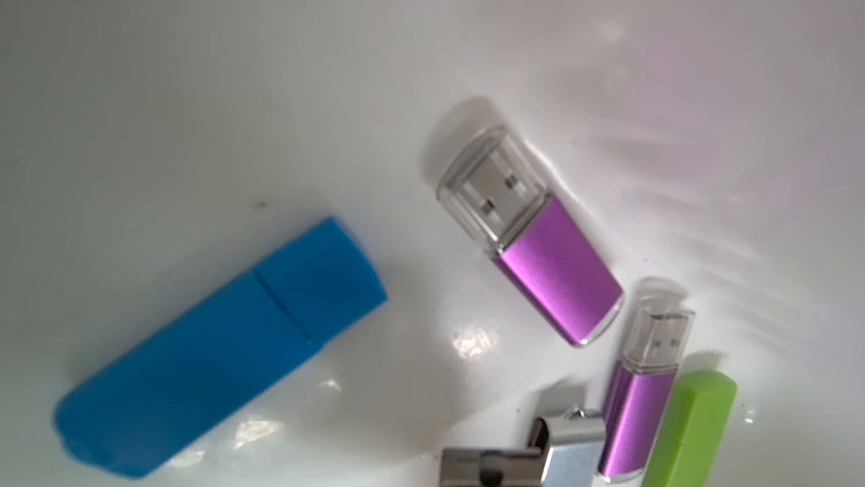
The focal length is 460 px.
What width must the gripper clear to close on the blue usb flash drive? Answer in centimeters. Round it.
Approx. 2 centimetres.
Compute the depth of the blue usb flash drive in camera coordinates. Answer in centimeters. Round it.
Approx. 8 centimetres.
